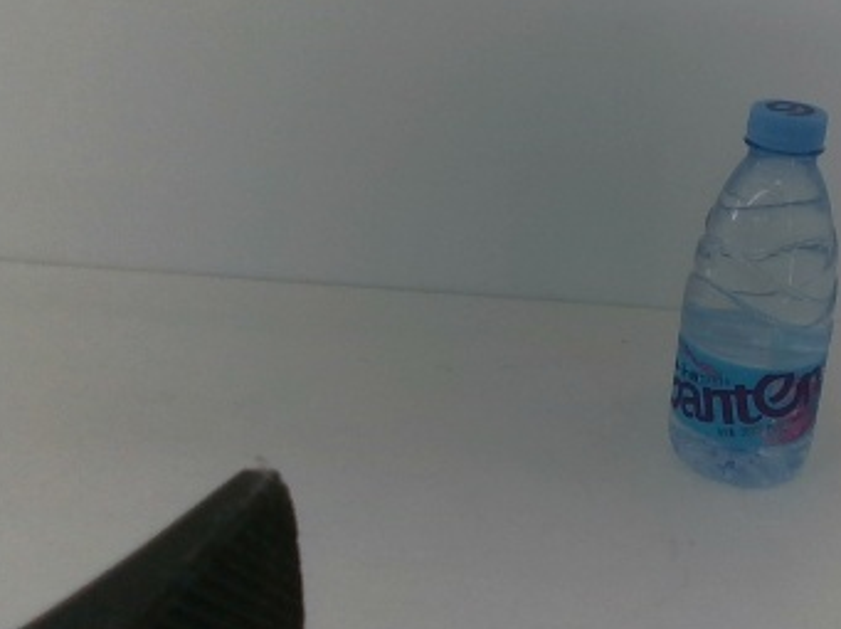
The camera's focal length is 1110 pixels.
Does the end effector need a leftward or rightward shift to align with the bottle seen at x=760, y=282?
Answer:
Right, as far as I can tell.
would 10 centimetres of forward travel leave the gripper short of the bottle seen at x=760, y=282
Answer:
Yes
